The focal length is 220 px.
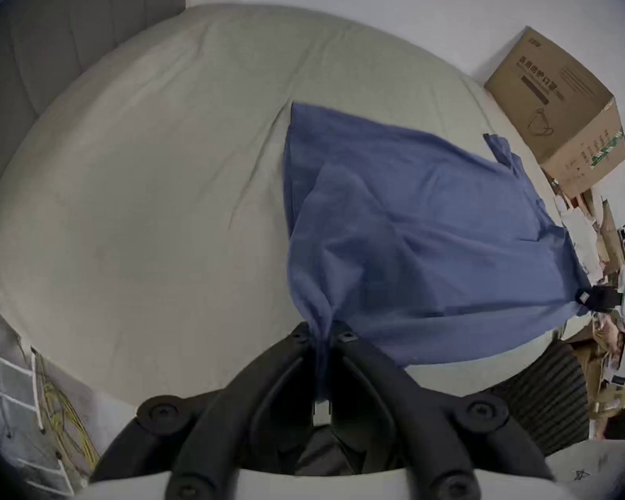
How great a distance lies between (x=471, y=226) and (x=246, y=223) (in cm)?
25.9

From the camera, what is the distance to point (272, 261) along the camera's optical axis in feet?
0.571

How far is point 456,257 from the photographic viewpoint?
20.7 cm

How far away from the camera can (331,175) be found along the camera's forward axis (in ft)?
0.677

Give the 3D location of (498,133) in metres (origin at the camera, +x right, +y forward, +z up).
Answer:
(0.546, 0.435, 0.331)

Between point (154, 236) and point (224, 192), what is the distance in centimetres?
7.4

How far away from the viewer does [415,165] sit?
24.7 centimetres

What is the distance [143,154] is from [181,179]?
2.60 inches

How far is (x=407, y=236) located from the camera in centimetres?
19.6

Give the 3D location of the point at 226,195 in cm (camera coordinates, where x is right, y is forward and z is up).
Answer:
(-7.7, 18.4, 4.7)

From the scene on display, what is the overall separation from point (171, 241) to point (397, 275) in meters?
0.187

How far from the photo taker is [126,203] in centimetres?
15.8

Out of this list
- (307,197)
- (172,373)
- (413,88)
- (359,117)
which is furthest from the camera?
(413,88)

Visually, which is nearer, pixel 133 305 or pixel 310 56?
pixel 133 305

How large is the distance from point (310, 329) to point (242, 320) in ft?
0.241

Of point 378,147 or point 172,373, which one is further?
point 378,147

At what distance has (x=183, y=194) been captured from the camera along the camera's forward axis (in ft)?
0.575

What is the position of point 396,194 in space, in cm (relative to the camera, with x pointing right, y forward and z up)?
(8.9, 22.0, 5.8)

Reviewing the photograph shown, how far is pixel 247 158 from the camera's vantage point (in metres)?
0.202

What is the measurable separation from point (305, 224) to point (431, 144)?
0.246 meters

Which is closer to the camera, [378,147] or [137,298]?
[137,298]

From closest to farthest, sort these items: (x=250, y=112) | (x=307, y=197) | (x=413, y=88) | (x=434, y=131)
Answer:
(x=307, y=197), (x=250, y=112), (x=434, y=131), (x=413, y=88)

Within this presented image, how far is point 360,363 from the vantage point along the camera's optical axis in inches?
2.87
